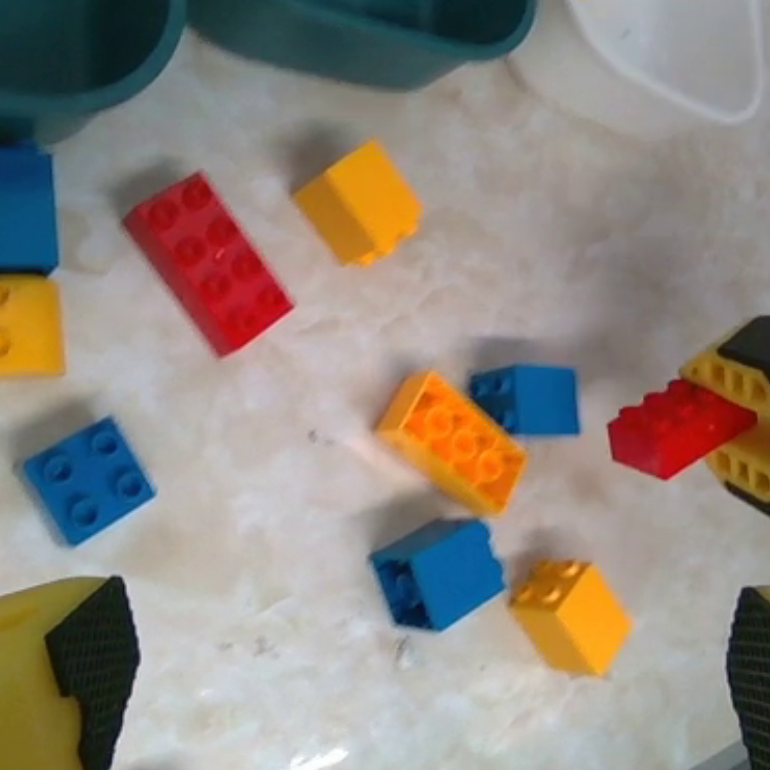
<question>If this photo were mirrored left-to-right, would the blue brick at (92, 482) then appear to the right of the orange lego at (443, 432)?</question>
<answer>Yes</answer>
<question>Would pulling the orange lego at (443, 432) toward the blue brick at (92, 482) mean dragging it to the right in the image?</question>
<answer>No</answer>
